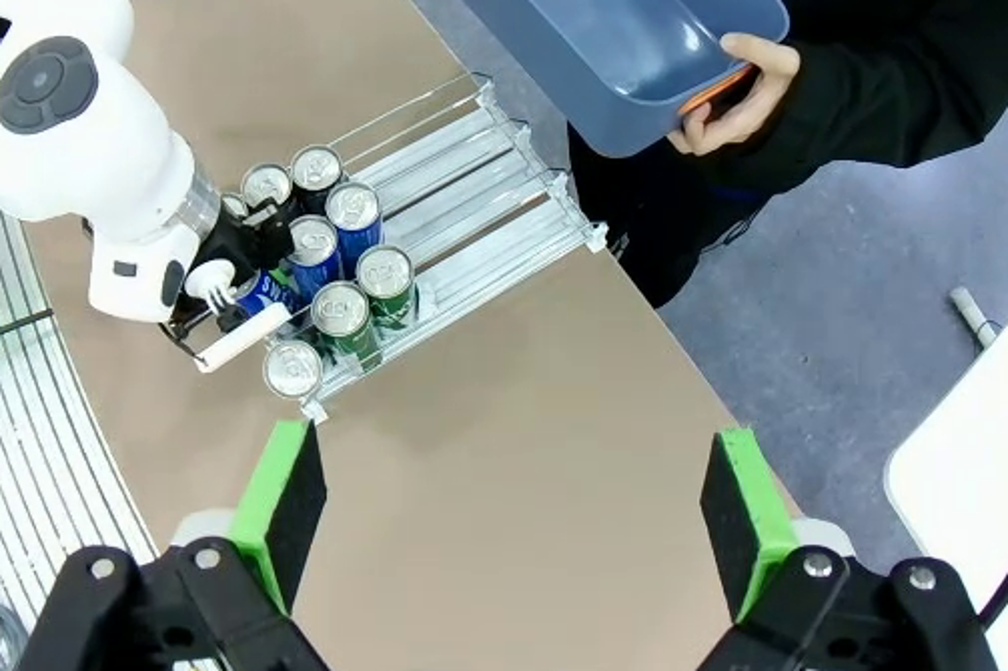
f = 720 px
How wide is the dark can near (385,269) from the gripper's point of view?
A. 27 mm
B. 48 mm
B. 48 mm
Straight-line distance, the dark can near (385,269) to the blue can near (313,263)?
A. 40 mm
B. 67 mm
B. 67 mm
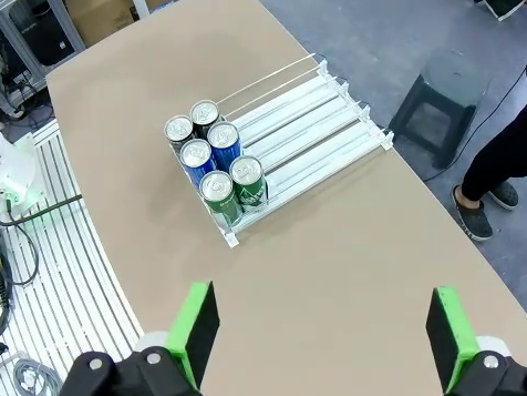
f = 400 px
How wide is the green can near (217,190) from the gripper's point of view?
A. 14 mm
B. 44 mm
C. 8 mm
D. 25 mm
B. 44 mm
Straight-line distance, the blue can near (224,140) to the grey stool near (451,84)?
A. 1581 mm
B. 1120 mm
B. 1120 mm
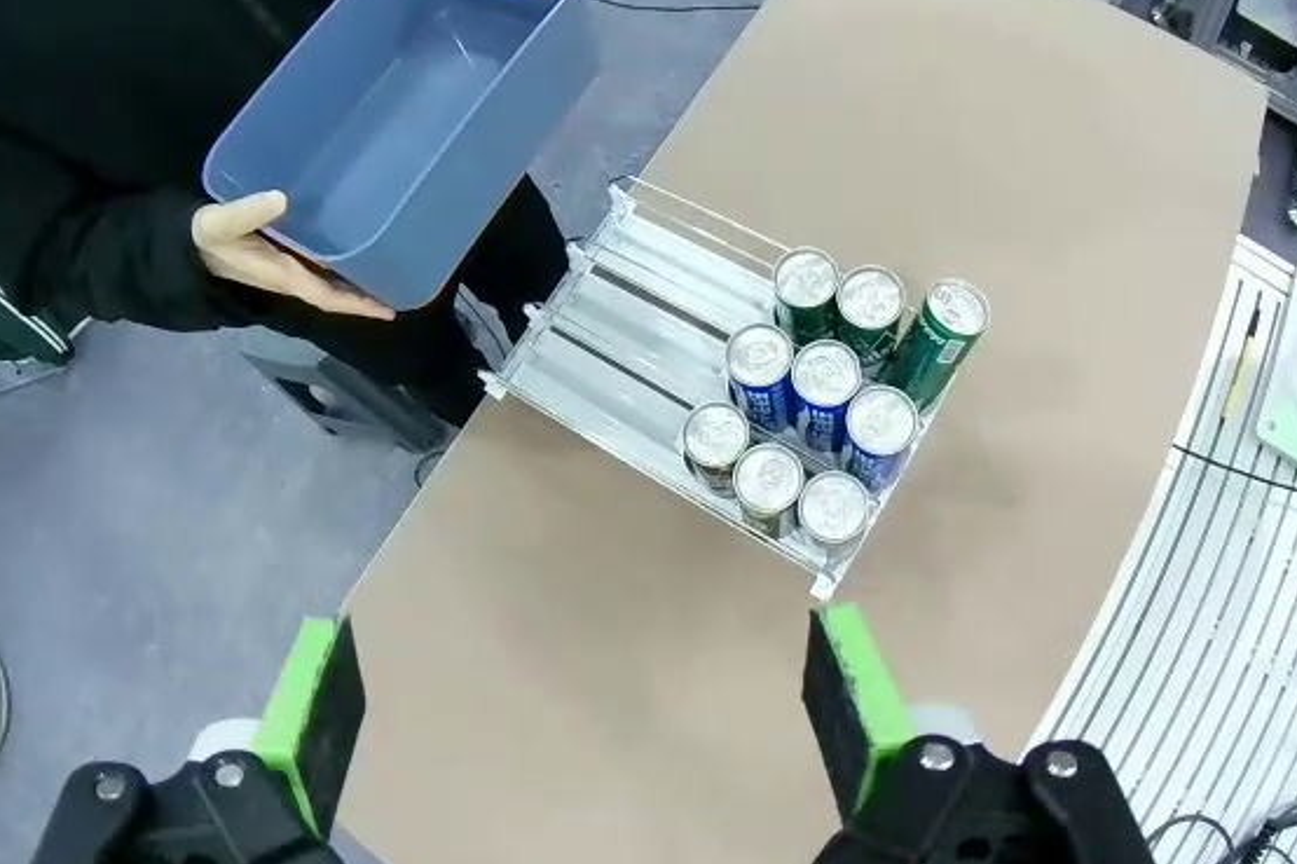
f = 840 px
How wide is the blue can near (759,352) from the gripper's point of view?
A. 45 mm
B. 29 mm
A. 45 mm
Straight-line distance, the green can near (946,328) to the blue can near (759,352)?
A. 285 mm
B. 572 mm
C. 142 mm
C. 142 mm
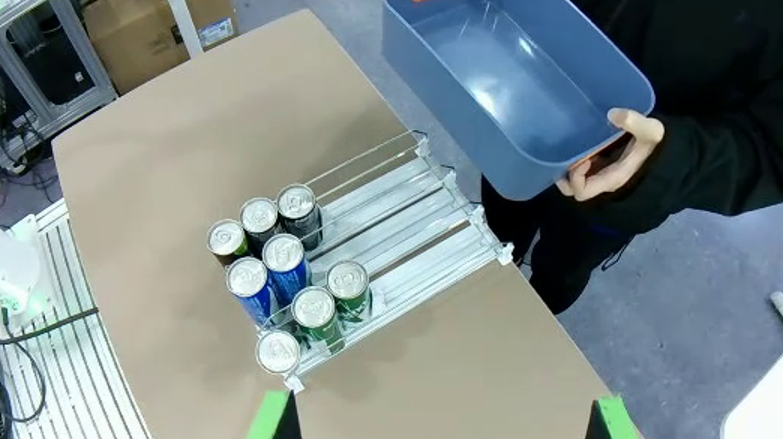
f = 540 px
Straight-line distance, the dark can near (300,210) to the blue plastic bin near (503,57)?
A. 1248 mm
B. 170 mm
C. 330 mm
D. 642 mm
C. 330 mm
